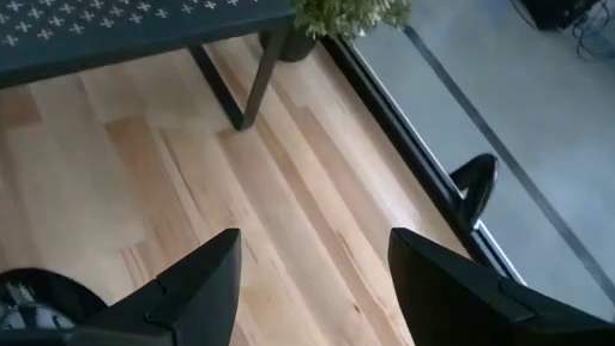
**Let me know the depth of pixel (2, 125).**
31.2 cm.

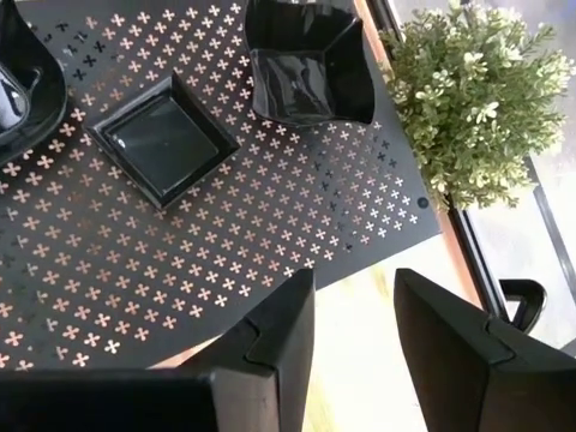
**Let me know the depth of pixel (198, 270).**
24.7 cm.

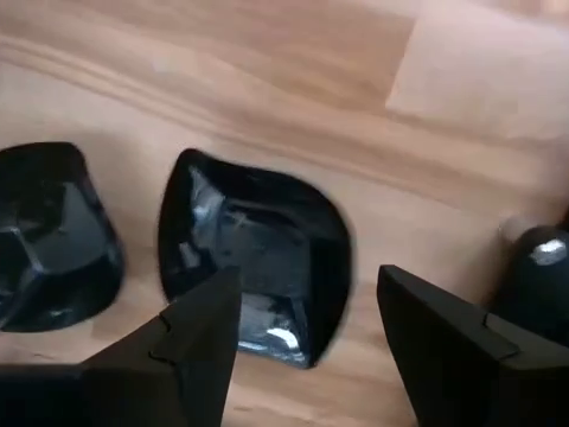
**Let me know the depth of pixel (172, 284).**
17.8 cm.

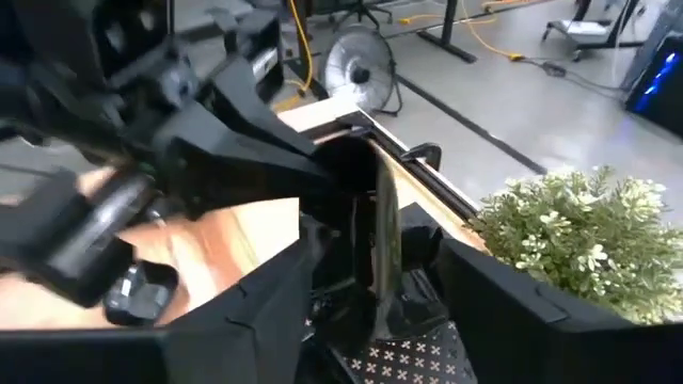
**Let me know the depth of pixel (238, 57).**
20.3 cm.

